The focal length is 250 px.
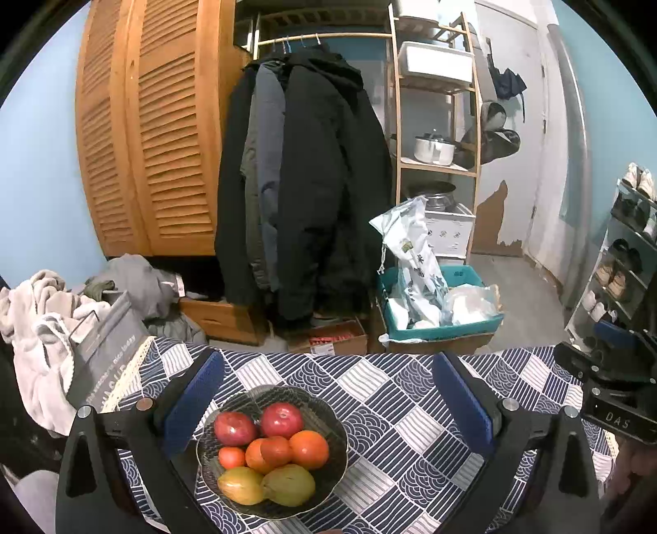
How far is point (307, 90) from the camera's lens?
0.48 meters

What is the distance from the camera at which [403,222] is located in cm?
61.0

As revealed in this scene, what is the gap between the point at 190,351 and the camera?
0.49 metres

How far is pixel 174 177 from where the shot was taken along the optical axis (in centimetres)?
62.8

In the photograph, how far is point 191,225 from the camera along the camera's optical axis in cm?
71.8

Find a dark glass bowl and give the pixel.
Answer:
(334,464)

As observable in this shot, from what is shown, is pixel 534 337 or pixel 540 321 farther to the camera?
pixel 540 321

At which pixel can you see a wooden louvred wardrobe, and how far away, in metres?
(148, 136), 0.551 metres

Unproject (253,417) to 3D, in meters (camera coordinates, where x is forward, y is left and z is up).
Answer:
(0.392, 0.132, -0.253)

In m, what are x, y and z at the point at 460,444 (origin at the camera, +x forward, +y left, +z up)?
(0.322, -0.234, -0.292)

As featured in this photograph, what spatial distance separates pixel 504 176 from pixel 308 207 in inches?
61.71

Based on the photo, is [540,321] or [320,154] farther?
[540,321]

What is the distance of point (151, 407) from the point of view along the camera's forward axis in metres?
0.06

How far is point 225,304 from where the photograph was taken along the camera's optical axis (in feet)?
2.88

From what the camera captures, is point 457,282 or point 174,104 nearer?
point 174,104

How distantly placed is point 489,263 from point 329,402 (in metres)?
1.65

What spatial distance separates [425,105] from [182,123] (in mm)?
913

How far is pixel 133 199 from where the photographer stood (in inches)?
26.31

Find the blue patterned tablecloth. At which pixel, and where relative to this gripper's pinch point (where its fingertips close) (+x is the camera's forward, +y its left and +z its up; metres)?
(390,407), offset (0.254, -0.111, -0.190)

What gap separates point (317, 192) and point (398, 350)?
0.44 meters
